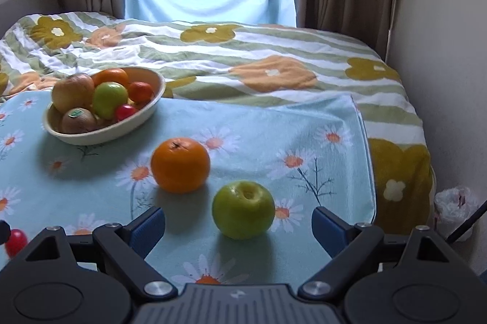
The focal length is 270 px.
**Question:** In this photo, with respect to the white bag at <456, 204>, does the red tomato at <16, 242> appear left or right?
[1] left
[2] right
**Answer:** 1

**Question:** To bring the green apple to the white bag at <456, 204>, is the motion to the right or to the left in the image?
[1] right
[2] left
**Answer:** 1

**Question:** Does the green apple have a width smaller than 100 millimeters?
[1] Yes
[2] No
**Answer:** 1

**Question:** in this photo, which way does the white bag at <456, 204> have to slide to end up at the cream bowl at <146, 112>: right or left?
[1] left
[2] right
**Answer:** 1

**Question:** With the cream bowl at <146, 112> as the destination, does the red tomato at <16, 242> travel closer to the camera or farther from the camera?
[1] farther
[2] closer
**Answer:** 1

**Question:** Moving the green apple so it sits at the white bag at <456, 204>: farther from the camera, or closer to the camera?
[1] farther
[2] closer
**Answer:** 1

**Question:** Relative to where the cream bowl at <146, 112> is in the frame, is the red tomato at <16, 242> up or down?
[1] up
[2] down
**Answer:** 2

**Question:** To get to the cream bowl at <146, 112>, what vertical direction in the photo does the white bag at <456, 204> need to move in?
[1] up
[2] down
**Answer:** 1

